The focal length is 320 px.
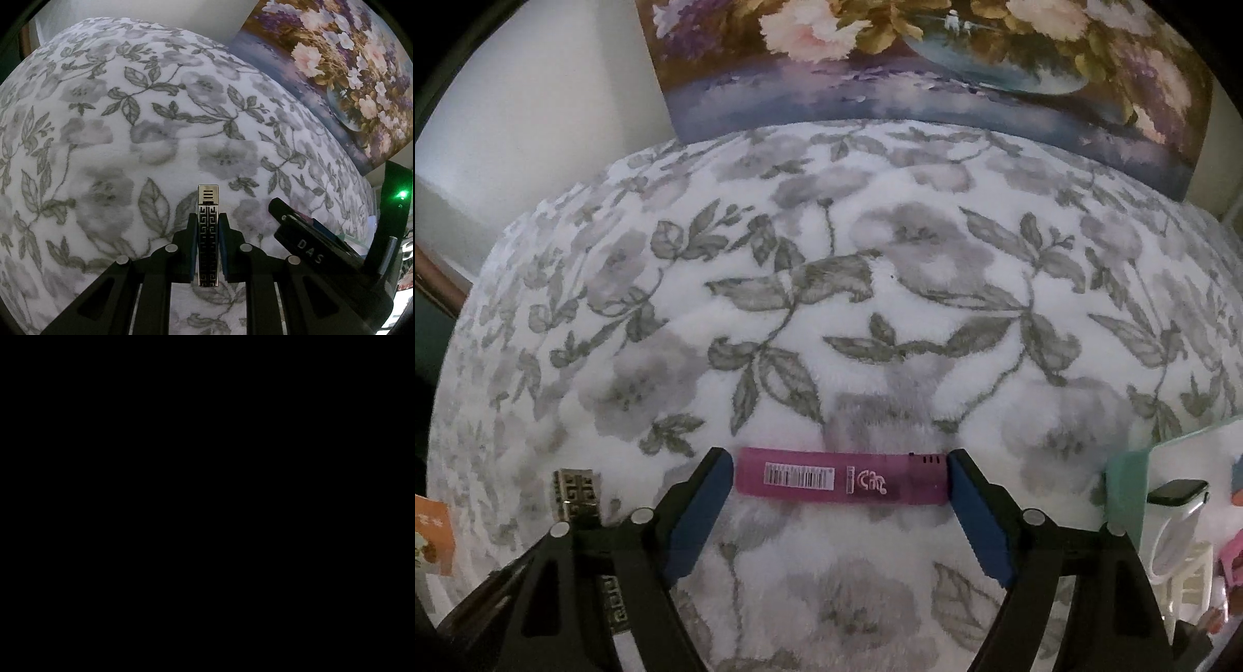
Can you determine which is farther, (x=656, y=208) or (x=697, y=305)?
(x=656, y=208)

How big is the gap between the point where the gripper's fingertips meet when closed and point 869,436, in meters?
0.016

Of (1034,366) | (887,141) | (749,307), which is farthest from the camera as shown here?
(887,141)

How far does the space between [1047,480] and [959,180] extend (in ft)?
0.602

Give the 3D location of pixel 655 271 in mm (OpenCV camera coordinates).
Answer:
(-114, -59, 174)

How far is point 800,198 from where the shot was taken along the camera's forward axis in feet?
0.591

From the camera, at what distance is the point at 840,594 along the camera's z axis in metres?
0.101

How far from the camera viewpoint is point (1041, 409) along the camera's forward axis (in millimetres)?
117

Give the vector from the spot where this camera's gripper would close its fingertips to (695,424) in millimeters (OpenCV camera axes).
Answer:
(-64, -9, 4)

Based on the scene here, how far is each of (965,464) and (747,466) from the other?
8.0cm

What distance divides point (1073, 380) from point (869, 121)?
0.825 feet

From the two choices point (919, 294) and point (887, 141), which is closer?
point (919, 294)

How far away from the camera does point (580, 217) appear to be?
228 mm

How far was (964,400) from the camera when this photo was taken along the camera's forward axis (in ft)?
0.405

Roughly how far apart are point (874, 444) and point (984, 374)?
0.181 feet

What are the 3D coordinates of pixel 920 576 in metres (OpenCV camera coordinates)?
(0.033, 0.082, 0.100)

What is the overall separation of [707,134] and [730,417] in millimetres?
282

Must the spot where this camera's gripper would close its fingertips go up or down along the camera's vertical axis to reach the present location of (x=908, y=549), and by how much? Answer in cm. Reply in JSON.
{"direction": "down", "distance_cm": 3.4}

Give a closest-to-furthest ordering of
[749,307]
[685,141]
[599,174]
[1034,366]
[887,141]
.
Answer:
[1034,366] < [749,307] < [887,141] < [685,141] < [599,174]

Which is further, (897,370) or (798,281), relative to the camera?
(798,281)

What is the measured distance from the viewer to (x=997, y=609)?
0.089 meters

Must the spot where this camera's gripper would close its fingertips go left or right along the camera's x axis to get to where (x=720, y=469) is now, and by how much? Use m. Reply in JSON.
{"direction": "left", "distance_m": 0.042}

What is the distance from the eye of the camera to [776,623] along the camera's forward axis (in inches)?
3.84

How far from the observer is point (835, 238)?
163 mm

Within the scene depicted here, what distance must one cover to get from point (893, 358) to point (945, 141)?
0.640 feet

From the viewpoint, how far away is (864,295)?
146 millimetres

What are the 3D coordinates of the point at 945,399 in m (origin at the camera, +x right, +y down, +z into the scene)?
(0.045, 0.014, 0.125)
